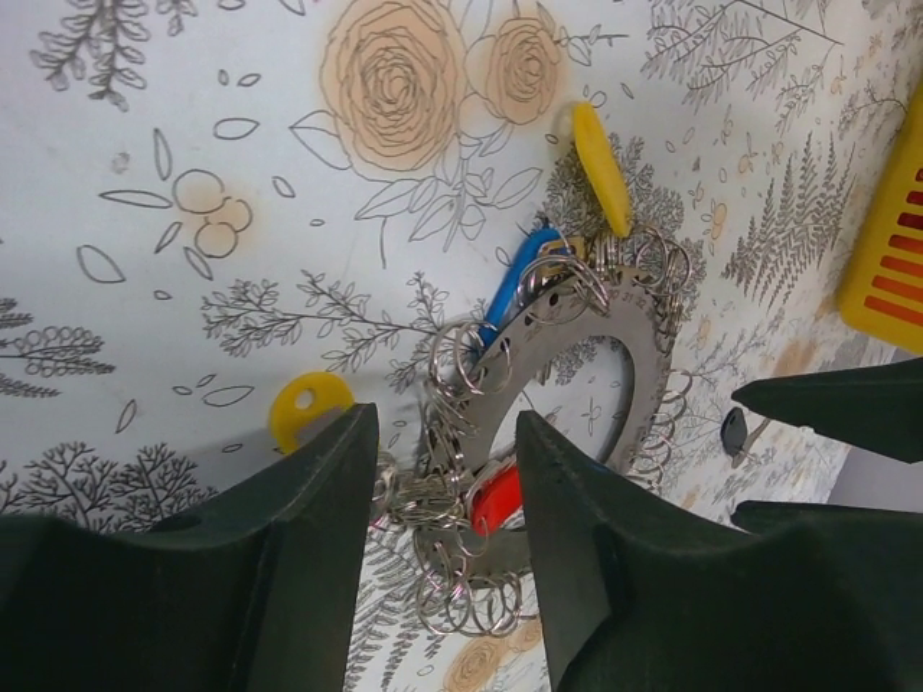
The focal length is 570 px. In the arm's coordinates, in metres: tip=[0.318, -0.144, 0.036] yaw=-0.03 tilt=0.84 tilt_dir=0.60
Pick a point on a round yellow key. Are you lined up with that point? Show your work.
Round yellow key: at (307, 408)
Going straight down, the gripper lands at: (400, 392)
Offset right in the picture ≈ -0.028 m
Offset up in the picture ≈ 0.005 m (measured in the arm's xy plane; from this camera angle, the point appears below the landing spot)
Picture right, in the arm's axes = (cos(yaw), sin(yaw)) = (cos(-0.03), sin(-0.03)) = (1.000, -0.030)
Picture up, in the arm's axes = (-sin(yaw), cos(yaw)) = (0.030, 1.000)
Move = offset right × picture right + offset up × picture up = -0.028 × (1.000, -0.030) + 0.005 × (0.030, 1.000) = (-0.028, 0.006) m
New position = tip + move = (0.318, -0.144) + (-0.028, 0.006) = (0.290, -0.138) m
Length of the move = √((-0.028)² + 0.006²) = 0.029 m
Lined up (within 0.02 m)? 0.029 ≥ 0.02, so no
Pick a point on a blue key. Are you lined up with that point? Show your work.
Blue key: at (512, 278)
Going straight down, the gripper lands at: (400, 392)
Offset right in the picture ≈ 0.040 m
Offset up in the picture ≈ 0.027 m
Picture right, in the arm's axes = (cos(yaw), sin(yaw)) = (cos(-0.03), sin(-0.03)) = (1.000, -0.030)
Picture up, in the arm's axes = (-sin(yaw), cos(yaw)) = (0.030, 1.000)
Move = offset right × picture right + offset up × picture up = 0.040 × (1.000, -0.030) + 0.027 × (0.030, 1.000) = (0.041, 0.026) m
New position = tip + move = (0.318, -0.144) + (0.041, 0.026) = (0.359, -0.118) m
Length of the move = √(0.041² + 0.026²) = 0.049 m
Lined up (within 0.02 m)? 0.049 ≥ 0.02, so no
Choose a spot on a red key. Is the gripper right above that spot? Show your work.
Red key: at (495, 499)
Going straight down, the gripper lands at: (400, 392)
Offset right in the picture ≈ 0.035 m
Offset up in the picture ≈ -0.053 m
Picture right, in the arm's axes = (cos(yaw), sin(yaw)) = (cos(-0.03), sin(-0.03)) = (1.000, -0.030)
Picture up, in the arm's axes = (-sin(yaw), cos(yaw)) = (0.030, 1.000)
Move = offset right × picture right + offset up × picture up = 0.035 × (1.000, -0.030) + (-0.053) × (0.030, 1.000) = (0.033, -0.054) m
New position = tip + move = (0.318, -0.144) + (0.033, -0.054) = (0.351, -0.198) m
Length of the move = √(0.033² + (-0.054)²) = 0.063 m
Lined up (within 0.02 m)? 0.063 ≥ 0.02, so no
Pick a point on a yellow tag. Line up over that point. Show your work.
Yellow tag: at (600, 166)
Going straight down, the gripper lands at: (400, 392)
Offset right in the picture ≈ 0.068 m
Offset up in the picture ≈ 0.059 m
Picture right, in the arm's axes = (cos(yaw), sin(yaw)) = (cos(-0.03), sin(-0.03)) = (1.000, -0.030)
Picture up, in the arm's axes = (-sin(yaw), cos(yaw)) = (0.030, 1.000)
Move = offset right × picture right + offset up × picture up = 0.068 × (1.000, -0.030) + 0.059 × (0.030, 1.000) = (0.070, 0.057) m
New position = tip + move = (0.318, -0.144) + (0.070, 0.057) = (0.388, -0.087) m
Length of the move = √(0.070² + 0.057²) = 0.090 m
Lined up already (within 0.02 m)? 0.090 ≥ 0.02, so no
